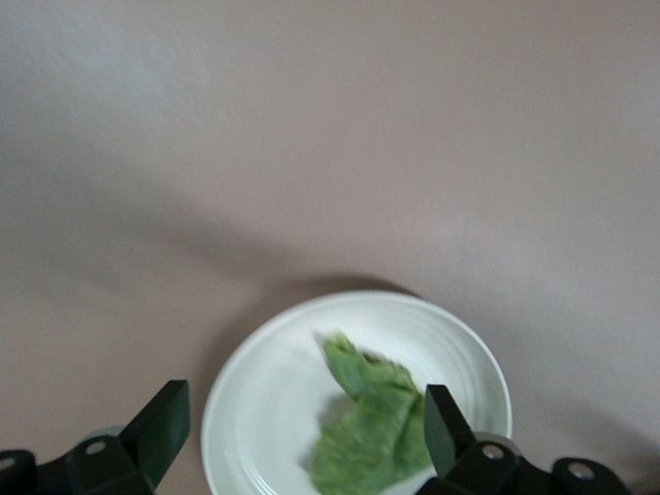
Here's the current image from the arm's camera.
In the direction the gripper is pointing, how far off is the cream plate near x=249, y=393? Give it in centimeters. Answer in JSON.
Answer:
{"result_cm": 8.3}
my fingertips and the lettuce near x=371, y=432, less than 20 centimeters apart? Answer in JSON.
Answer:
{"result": true}
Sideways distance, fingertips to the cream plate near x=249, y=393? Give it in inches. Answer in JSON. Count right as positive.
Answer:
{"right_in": -1.7}
